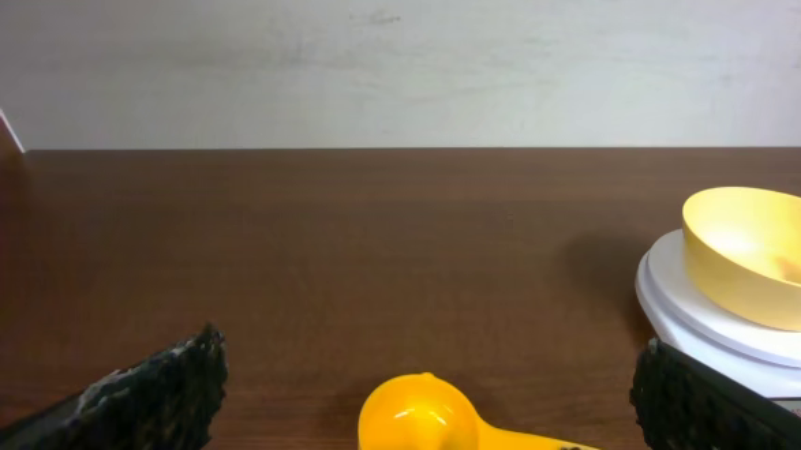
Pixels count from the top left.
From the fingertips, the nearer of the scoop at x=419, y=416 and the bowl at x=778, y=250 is the scoop.
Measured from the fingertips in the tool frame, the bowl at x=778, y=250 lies 25.9 cm right, 10.5 cm down and 21.4 cm forward.
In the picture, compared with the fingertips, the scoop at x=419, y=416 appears lower.
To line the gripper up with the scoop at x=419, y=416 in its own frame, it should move 0.9 cm left and 14.4 cm down.
